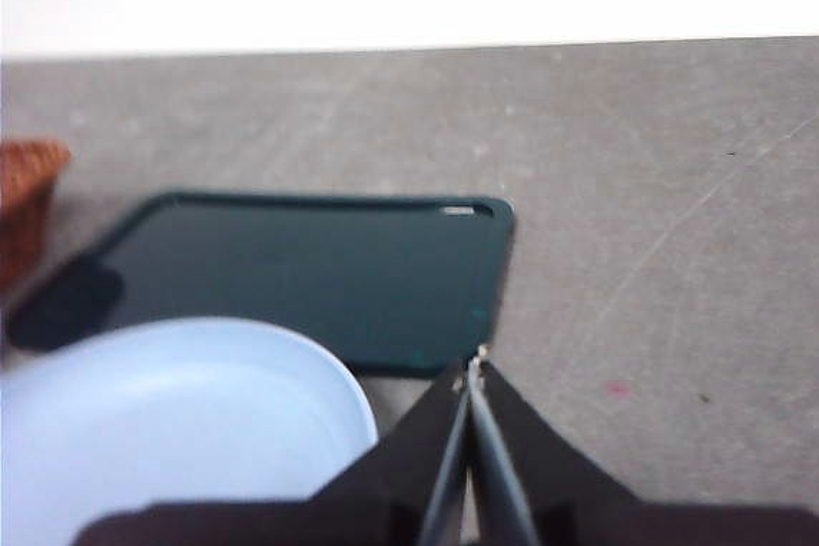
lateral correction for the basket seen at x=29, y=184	left
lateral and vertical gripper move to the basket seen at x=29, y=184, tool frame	left by 256 millimetres; down by 28 millimetres
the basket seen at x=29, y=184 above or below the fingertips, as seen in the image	above
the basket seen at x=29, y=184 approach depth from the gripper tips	262 millimetres
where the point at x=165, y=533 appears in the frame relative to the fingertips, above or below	below
